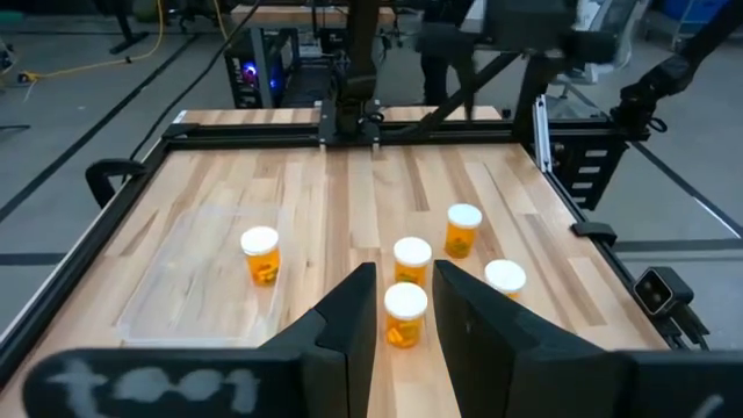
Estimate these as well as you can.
With a barrier placed midway between the white-capped translucent orange pill bottle @ column 259, row 239 and the white cap @ column 406, row 300, which side of it in the image, left or right, would the arm reach to grab the white cap @ column 406, row 300? Answer: Right.
Where should a text box go to avoid covering the white-capped translucent orange pill bottle @ column 259, row 239, left or right? Answer: Right.
